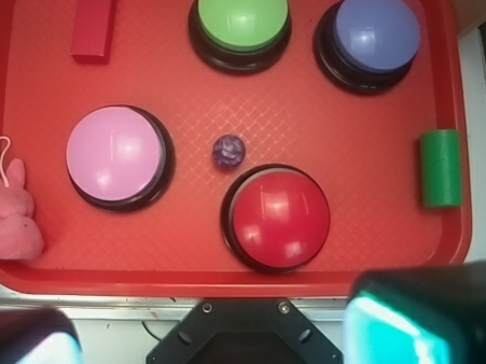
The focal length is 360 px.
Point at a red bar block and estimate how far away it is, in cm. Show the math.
Position in the image: (94, 9)
Opposite edges: (76, 8), (113, 13)
Apparent size = sqrt((113 - 76)**2 + (13 - 8)**2) = 37 px
Physical size ~ 3.2 cm
Depth = focal length * physical size / apparent size = 360 * 3.2 / 37 = 31.1 cm
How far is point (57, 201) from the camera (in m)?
0.291
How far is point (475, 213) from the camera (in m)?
0.304
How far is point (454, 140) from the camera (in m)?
0.278
